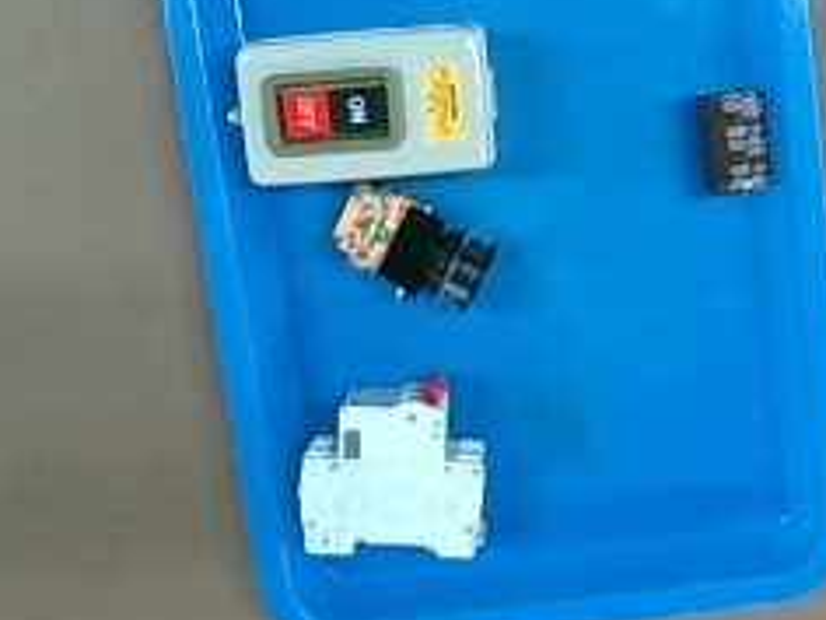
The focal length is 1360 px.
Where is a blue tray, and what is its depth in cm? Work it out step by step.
Position in the image: (642, 366)
Edges: (210, 283), (825, 206)
Size in the image = √((825 − 210)² + (283 − 206)²) = 620 px
True size ≈ 26.2 cm
Distance = focal length × true size ÷ size in the image = 1360 × 26.2 ÷ 620 = 57.5 cm
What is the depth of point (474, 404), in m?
0.61
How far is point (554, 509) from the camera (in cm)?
62.4
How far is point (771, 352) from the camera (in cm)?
61.1
